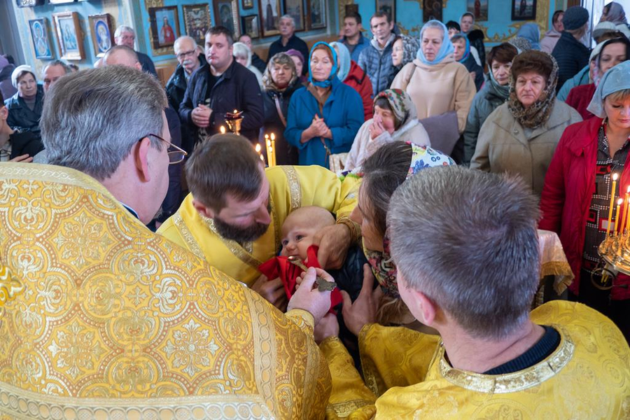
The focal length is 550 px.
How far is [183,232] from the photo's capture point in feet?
7.27

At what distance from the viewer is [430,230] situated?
1047mm

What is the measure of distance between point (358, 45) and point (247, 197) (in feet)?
19.9

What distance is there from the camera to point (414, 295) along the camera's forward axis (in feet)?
3.70

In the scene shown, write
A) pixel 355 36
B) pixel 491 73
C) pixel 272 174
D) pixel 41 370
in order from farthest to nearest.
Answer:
pixel 355 36
pixel 491 73
pixel 272 174
pixel 41 370

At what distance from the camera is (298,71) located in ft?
19.6

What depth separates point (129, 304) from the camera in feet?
3.91

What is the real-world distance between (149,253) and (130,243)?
5 centimetres

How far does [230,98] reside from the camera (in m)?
4.76

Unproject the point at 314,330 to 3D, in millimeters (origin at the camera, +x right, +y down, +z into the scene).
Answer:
(-1, 378, 1732)

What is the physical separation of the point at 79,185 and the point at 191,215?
101 centimetres

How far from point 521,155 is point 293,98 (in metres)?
2.15

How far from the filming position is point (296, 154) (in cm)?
554

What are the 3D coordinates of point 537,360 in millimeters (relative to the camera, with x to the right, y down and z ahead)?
(437, 297, 1090)

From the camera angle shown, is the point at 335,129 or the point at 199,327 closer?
the point at 199,327

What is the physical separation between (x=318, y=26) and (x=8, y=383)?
10.9 m

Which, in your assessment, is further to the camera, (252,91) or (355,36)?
(355,36)

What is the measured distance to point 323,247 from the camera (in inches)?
78.4

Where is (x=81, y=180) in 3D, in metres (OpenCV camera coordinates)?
(-0.52, -0.07, 1.22)

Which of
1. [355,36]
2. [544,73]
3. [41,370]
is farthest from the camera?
[355,36]

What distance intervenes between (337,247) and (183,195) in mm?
3894

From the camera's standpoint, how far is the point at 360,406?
149 cm

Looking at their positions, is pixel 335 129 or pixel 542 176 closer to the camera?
pixel 542 176
